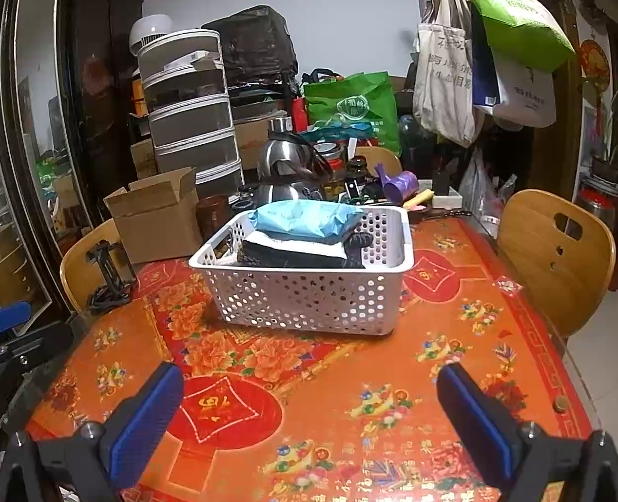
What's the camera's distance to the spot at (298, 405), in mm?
324 mm.
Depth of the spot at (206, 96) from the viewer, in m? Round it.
0.69 m.
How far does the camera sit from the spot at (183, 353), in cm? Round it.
42 cm.
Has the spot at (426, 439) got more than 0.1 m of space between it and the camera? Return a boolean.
True
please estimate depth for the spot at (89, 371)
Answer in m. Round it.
0.39 m.
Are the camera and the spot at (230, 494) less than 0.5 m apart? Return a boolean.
True
